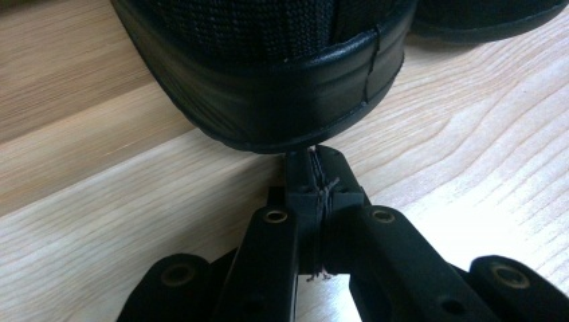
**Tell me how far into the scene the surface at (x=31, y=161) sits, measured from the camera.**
10.1 cm

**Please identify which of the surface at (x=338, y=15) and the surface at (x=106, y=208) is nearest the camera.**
the surface at (x=338, y=15)

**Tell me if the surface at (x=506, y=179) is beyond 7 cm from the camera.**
yep

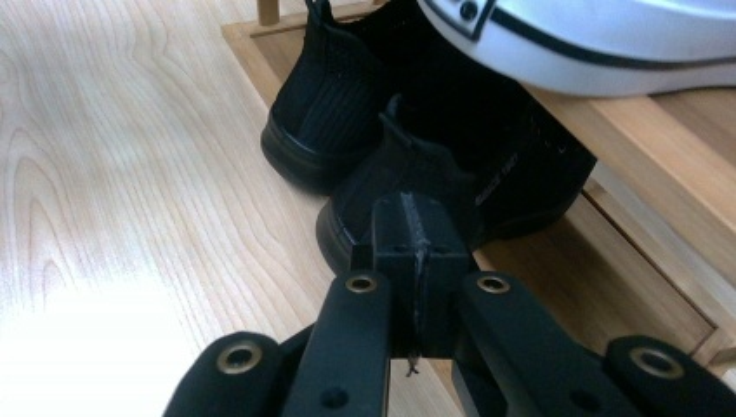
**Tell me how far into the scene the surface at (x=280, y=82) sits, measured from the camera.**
33.4 cm

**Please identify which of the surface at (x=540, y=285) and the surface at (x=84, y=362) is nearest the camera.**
the surface at (x=84, y=362)

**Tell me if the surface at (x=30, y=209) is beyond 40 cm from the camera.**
nope

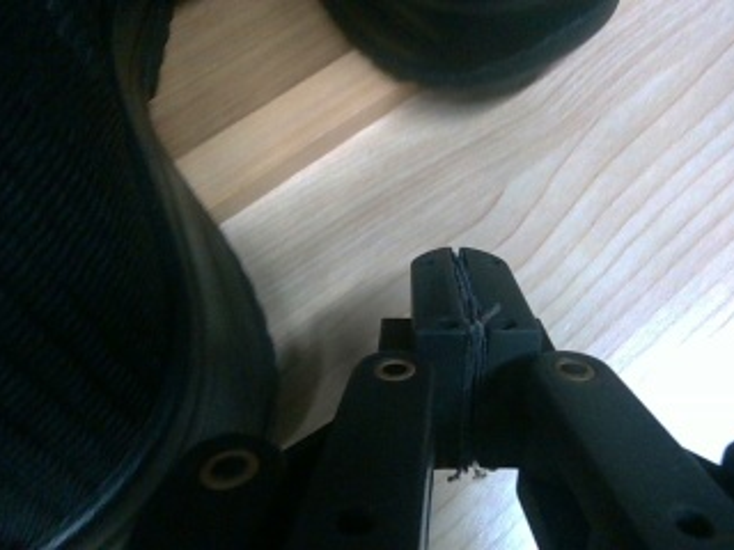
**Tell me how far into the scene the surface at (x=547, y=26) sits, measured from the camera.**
12.7 cm

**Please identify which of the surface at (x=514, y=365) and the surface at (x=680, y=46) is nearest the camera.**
the surface at (x=514, y=365)

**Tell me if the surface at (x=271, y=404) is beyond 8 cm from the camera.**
yep

